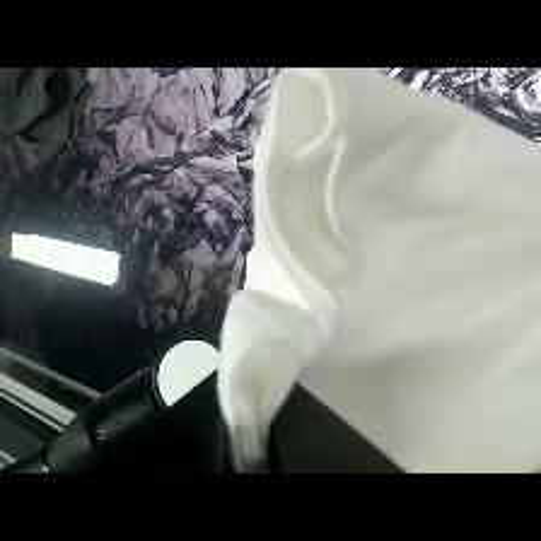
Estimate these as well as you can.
depth reading for the point at x=141, y=165	680 mm
distance from camera to the point at x=187, y=233	630 mm
3D dist the point at x=187, y=233 to the point at x=141, y=165	119 mm
camera depth of the point at x=213, y=201	601 mm
the point at x=165, y=126 observed depth	650 mm
deeper of the point at x=95, y=252 and the point at x=179, y=324	the point at x=95, y=252
depth reading for the point at x=153, y=334	675 mm
est. distance the point at x=153, y=334 to the point at x=213, y=201	183 mm
